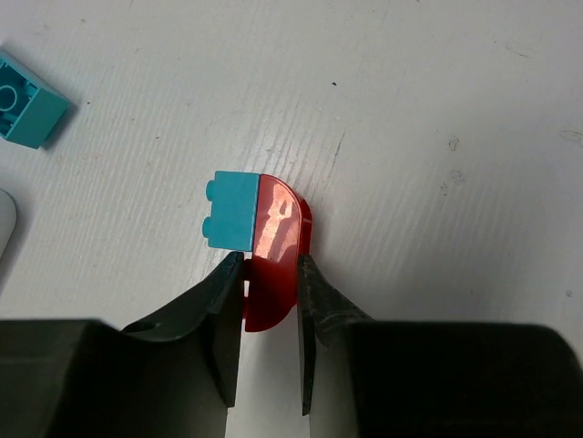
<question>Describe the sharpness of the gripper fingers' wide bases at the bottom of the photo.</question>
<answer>Blurry and out of focus</answer>
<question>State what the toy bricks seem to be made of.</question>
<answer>Hard plastic</answer>
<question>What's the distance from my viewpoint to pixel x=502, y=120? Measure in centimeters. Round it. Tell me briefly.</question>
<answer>Roughly 16 cm.</answer>
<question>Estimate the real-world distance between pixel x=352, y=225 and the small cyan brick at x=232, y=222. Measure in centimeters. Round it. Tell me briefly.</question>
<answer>Somewhere around 6 cm.</answer>
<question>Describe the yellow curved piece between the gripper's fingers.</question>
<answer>The curved piece between the fingers is red, not yellow, and has a shiny surface.</answer>
